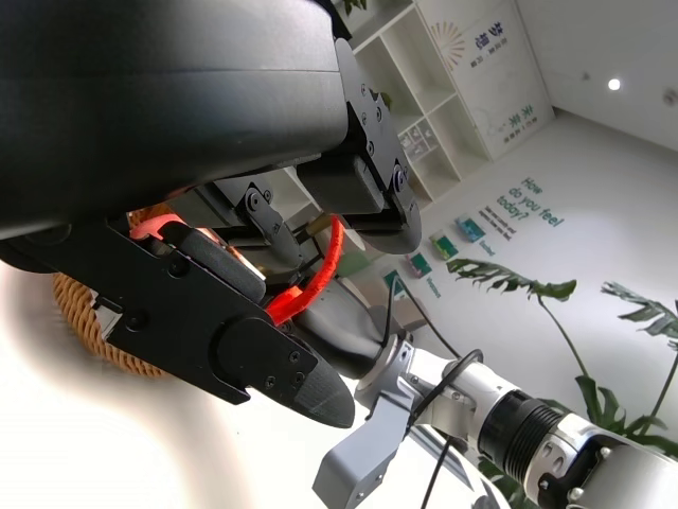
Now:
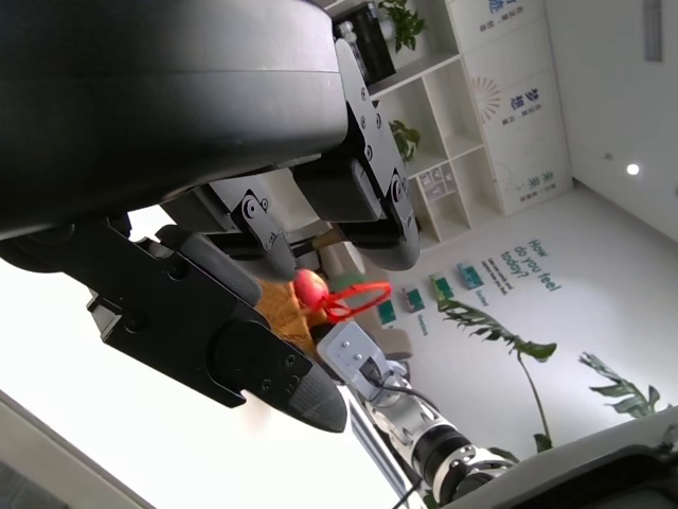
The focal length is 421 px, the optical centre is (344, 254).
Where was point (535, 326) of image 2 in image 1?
[548, 265]
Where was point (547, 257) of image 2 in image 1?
[543, 193]
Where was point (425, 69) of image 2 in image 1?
[381, 26]
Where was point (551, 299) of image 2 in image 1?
[556, 235]
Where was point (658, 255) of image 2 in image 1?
[655, 166]
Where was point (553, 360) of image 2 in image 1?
[575, 296]
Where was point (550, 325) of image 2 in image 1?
[562, 261]
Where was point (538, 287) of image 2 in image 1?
[541, 225]
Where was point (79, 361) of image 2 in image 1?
[65, 480]
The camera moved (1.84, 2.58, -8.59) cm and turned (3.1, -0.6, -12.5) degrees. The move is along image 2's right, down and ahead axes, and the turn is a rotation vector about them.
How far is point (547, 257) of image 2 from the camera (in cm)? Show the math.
Same point in image 1: (543, 193)
Lens distortion: small
Without the rotation = (543, 193) rotated by (-3.1, 0.6, 12.5) degrees = (554, 261)
Shift in x = 554 - 547 = 7 px, too small to triangulate
Depth by eye ≈ 344.4 cm
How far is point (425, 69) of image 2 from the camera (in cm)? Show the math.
Same point in image 1: (381, 26)
Lens distortion: small
Without the rotation = (381, 26) rotated by (-3.1, 0.6, 12.5) degrees = (429, 68)
Shift in x = 429 - 425 = 4 px, too small to triangulate
Depth by eye ≈ 344.7 cm
